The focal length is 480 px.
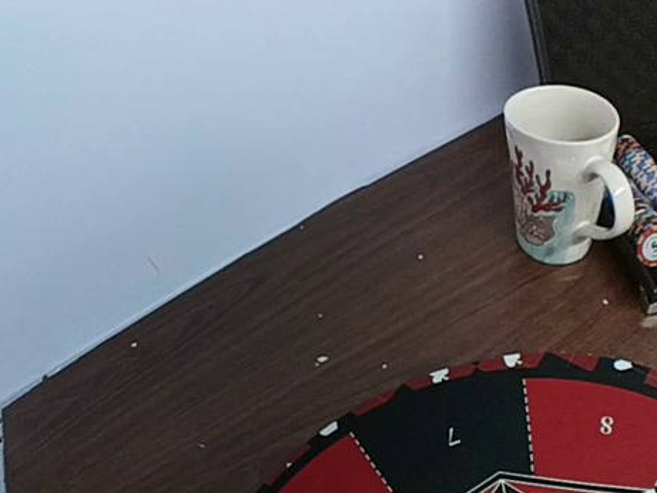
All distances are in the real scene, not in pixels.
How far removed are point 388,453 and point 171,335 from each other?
258mm

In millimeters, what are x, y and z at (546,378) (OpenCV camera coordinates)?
(167, 97, 330)

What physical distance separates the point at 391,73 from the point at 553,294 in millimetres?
294

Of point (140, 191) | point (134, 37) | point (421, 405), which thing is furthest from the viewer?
point (140, 191)

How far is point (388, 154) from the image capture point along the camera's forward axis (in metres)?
0.56

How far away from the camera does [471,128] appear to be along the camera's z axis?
601mm

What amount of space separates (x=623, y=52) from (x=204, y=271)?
1.736 feet

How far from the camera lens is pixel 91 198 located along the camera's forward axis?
16.98 inches

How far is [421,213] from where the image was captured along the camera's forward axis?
1.643 feet

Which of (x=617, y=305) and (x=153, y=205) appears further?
(x=153, y=205)

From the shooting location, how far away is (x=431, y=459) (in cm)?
31.1

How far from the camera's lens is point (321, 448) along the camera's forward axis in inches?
13.38

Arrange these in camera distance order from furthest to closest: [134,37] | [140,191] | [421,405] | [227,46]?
1. [140,191]
2. [227,46]
3. [134,37]
4. [421,405]

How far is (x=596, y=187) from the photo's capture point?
33.1cm

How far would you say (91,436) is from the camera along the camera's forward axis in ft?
1.31

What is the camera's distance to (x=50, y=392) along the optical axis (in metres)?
0.46

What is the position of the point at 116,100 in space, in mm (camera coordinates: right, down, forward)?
(-192, -136, 396)

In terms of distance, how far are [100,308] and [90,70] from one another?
0.26 metres

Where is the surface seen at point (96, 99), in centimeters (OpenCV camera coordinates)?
(-20.8, -13.7, 38.7)

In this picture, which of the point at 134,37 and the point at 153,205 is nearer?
the point at 134,37

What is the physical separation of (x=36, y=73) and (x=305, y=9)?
0.26 metres

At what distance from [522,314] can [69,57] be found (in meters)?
0.45

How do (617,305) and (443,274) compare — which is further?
(443,274)
